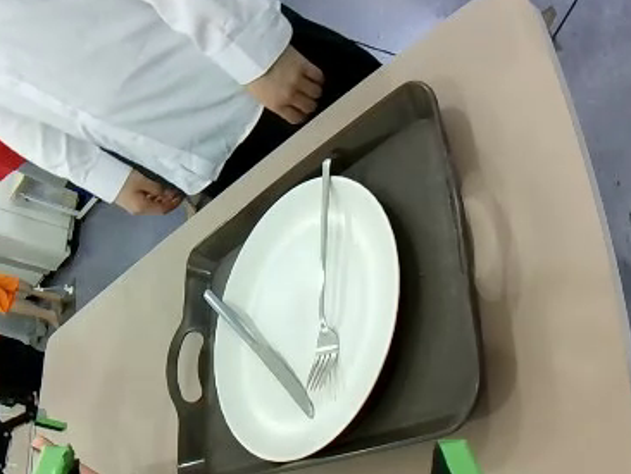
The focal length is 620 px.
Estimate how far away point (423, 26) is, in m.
1.792
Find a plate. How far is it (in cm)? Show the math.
Position in the image: (307, 324)
Edge pixels: (265, 460), (349, 179)
Apparent size = sqrt((349 - 265)^2 + (460 - 179)^2) = 293 px
Real size ≈ 25.5 cm
Distance = focal length * real size / apparent size = 620 * 25.5 / 293 = 54.0 cm
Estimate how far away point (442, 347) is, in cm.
43.1
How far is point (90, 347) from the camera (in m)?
1.061
